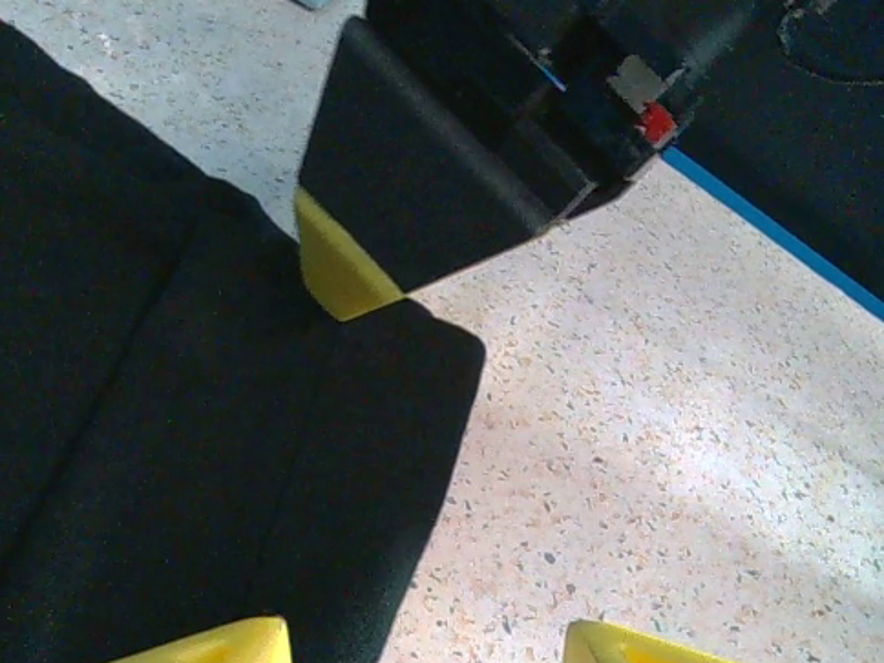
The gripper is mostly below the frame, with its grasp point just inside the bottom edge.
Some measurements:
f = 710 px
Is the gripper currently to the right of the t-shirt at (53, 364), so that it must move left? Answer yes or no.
Yes
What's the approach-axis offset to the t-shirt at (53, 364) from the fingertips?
~9.0cm
